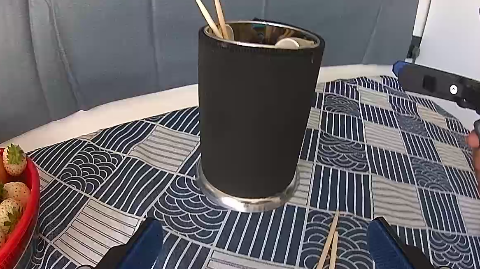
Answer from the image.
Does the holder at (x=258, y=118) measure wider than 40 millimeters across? yes
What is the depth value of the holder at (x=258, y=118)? 19.2 centimeters
